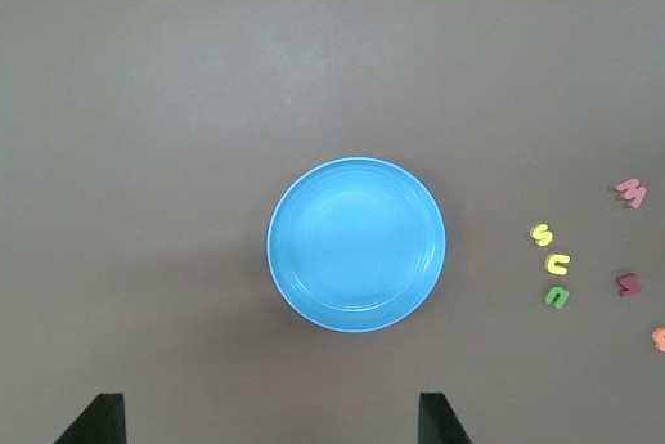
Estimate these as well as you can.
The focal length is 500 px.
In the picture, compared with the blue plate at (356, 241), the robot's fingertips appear lower.
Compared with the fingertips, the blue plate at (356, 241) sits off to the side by 68mm to the right.
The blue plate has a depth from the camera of 568mm.
